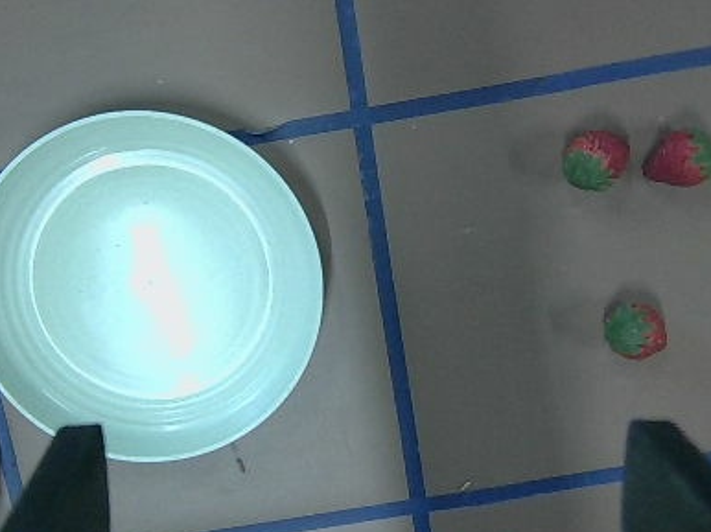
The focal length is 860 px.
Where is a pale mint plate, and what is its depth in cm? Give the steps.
Pixel: (142, 282)
Endpoints: (143, 111), (143, 462)
Apparent size = 462 − 111 = 351 px
True size ≈ 19.7 cm
Distance from the camera = focal length × true size / apparent size = 860 × 19.7 / 351 = 48.3 cm
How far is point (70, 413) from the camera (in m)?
0.490
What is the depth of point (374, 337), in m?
0.497
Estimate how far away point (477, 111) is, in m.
0.473
